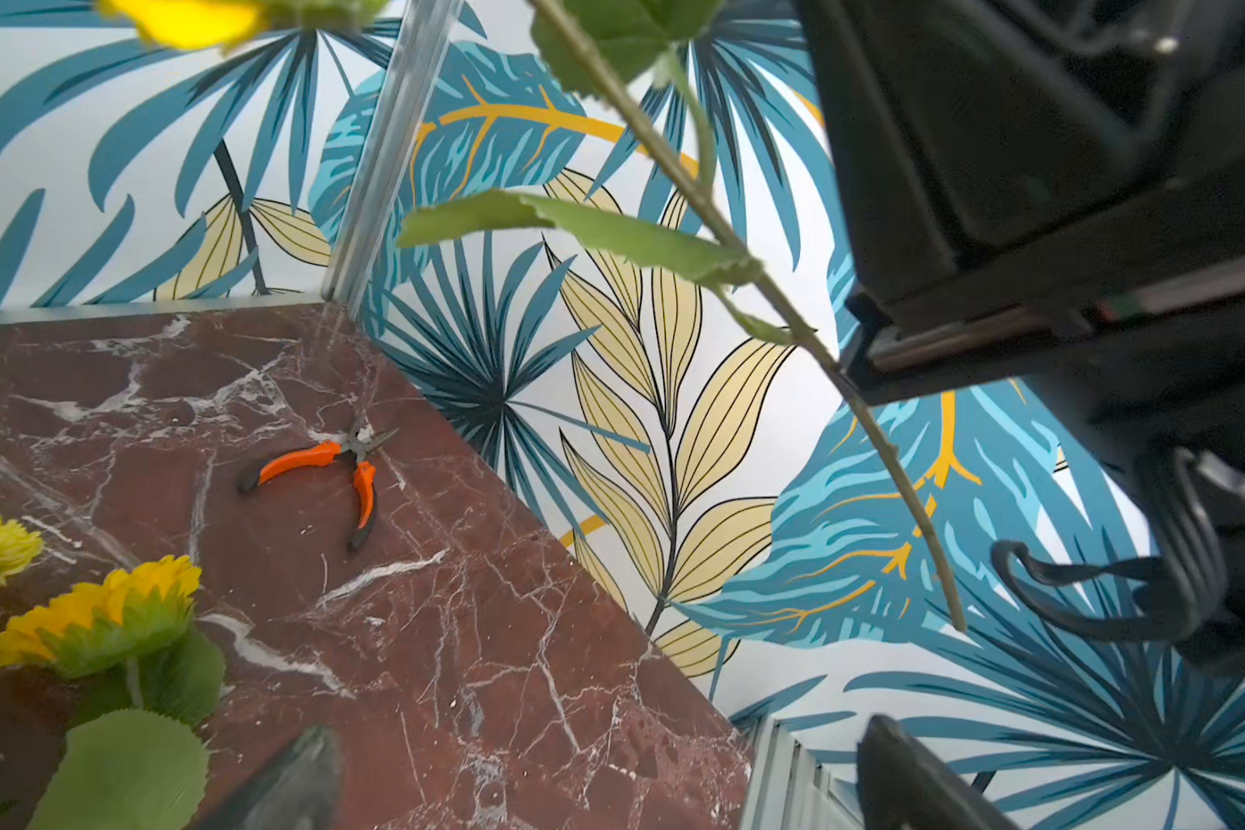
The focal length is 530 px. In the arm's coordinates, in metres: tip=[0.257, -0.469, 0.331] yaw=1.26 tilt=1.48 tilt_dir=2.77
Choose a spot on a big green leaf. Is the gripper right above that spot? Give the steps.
Big green leaf: pixel (122, 796)
Going straight down, the gripper lands: below the picture
Gap right in the picture ≈ -0.094 m
Gap up in the picture ≈ 0.074 m
Picture right, in the arm's axes = (cos(yaw), sin(yaw)) = (cos(1.26), sin(1.26)) = (0.306, 0.952)
Picture up, in the arm's axes = (-sin(yaw), cos(yaw)) = (-0.952, 0.306)
Move = gap right × picture right + gap up × picture up = -0.094 × (0.306, 0.952) + 0.074 × (-0.952, 0.306) = (-0.099, -0.067) m
New position = tip + move = (0.257, -0.469) + (-0.099, -0.067) = (0.158, -0.536) m
Distance to move = √((-0.099)² + (-0.067)²) = 0.120 m
Lined up (within 0.02 m)? 0.120 ≥ 0.02, so no
